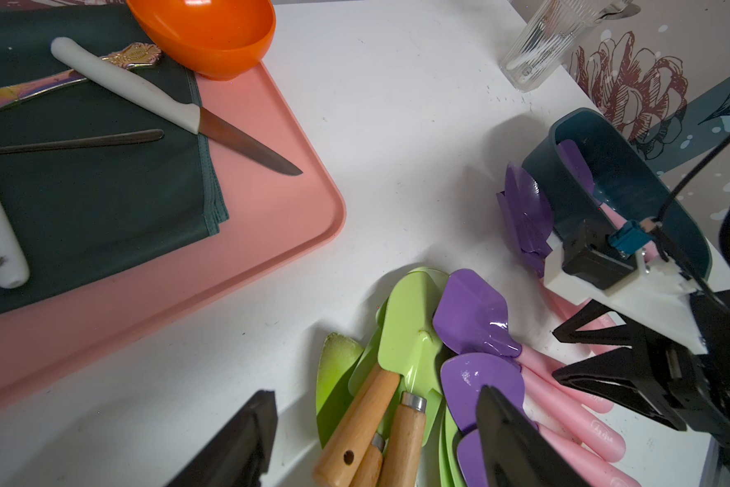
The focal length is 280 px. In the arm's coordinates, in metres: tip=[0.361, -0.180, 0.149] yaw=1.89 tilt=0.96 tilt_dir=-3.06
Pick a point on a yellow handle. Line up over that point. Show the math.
Yellow handle: at (350, 439)
Where the gripper would land: (324, 393)
Gap right in the image ≈ 0.015 m
Gap up in the image ≈ -0.023 m
Image right, in the arm's axes = (cos(yaw), sin(yaw)) = (cos(1.89), sin(1.89)) = (-0.314, 0.949)
Image up, in the arm's axes = (-sin(yaw), cos(yaw)) = (-0.949, -0.314)
Move = gap right × image right + gap up × image up = 0.015 × (-0.314, 0.949) + (-0.023) × (-0.949, -0.314) = (0.017, 0.021) m
New position = tip + move = (0.361, -0.180) + (0.017, 0.021) = (0.378, -0.159) m
Length of the move = √(0.017² + 0.021²) = 0.027 m
Lined up to begin with (within 0.02 m)? 0.027 ≥ 0.02, so no
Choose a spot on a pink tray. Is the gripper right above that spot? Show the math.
Pink tray: at (287, 213)
Where the gripper would land: (324, 393)
Gap right in the image ≈ -0.042 m
Gap up in the image ≈ 0.136 m
Image right, in the arm's axes = (cos(yaw), sin(yaw)) = (cos(1.89), sin(1.89)) = (-0.314, 0.949)
Image up, in the arm's axes = (-sin(yaw), cos(yaw)) = (-0.949, -0.314)
Move = gap right × image right + gap up × image up = -0.042 × (-0.314, 0.949) + 0.136 × (-0.949, -0.314) = (-0.116, -0.083) m
New position = tip + move = (0.361, -0.180) + (-0.116, -0.083) = (0.245, -0.263) m
Length of the move = √((-0.116)² + (-0.083)²) = 0.143 m
Lined up (within 0.02 m)? 0.143 ≥ 0.02, so no
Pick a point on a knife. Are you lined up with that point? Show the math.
Knife: at (128, 85)
Where the gripper would land: (324, 393)
Gap right in the image ≈ -0.179 m
Gap up in the image ≈ 0.212 m
Image right, in the arm's axes = (cos(yaw), sin(yaw)) = (cos(1.89), sin(1.89)) = (-0.314, 0.949)
Image up, in the arm's axes = (-sin(yaw), cos(yaw)) = (-0.949, -0.314)
Move = gap right × image right + gap up × image up = -0.179 × (-0.314, 0.949) + 0.212 × (-0.949, -0.314) = (-0.145, -0.236) m
New position = tip + move = (0.361, -0.180) + (-0.145, -0.236) = (0.216, -0.416) m
Length of the move = √((-0.145)² + (-0.236)²) = 0.277 m
Lined up (within 0.02 m)? 0.277 ≥ 0.02, so no
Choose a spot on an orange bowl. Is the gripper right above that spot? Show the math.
Orange bowl: at (213, 35)
Where the gripper would land: (324, 393)
Gap right in the image ≈ -0.135 m
Gap up in the image ≈ 0.296 m
Image right, in the arm's axes = (cos(yaw), sin(yaw)) = (cos(1.89), sin(1.89)) = (-0.314, 0.949)
Image up, in the arm's axes = (-sin(yaw), cos(yaw)) = (-0.949, -0.314)
Move = gap right × image right + gap up × image up = -0.135 × (-0.314, 0.949) + 0.296 × (-0.949, -0.314) = (-0.239, -0.221) m
New position = tip + move = (0.361, -0.180) + (-0.239, -0.221) = (0.122, -0.401) m
Length of the move = √((-0.239)² + (-0.221)²) = 0.326 m
Lined up (within 0.02 m)? 0.326 ≥ 0.02, so no
